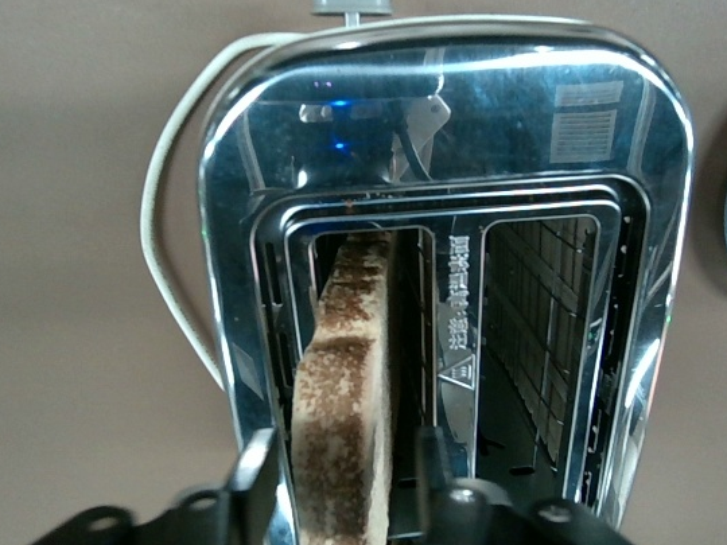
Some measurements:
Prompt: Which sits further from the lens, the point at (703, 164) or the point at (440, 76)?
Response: The more distant is the point at (703, 164).

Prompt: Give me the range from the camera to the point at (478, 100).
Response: 5.4 inches from the camera.

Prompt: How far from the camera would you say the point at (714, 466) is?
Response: That's 18.0 inches.

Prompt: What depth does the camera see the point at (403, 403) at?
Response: 8.0 inches or so.

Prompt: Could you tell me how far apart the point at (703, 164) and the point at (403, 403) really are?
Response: I'd say 11.1 inches.

